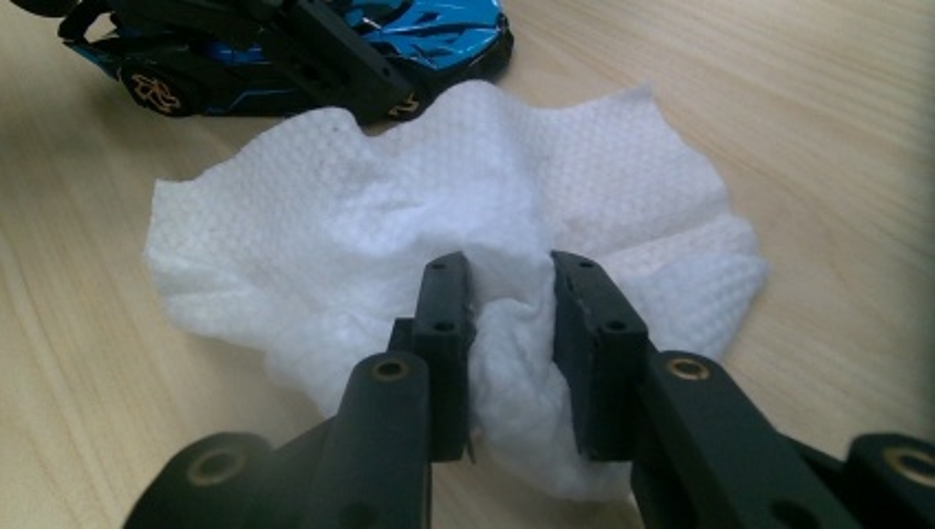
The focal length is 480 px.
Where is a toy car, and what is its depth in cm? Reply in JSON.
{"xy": [215, 58], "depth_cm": 15.6}
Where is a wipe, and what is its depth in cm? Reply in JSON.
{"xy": [296, 236], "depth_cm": 10.2}
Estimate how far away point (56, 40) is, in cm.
22.7
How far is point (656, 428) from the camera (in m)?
0.061
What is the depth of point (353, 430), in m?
0.055
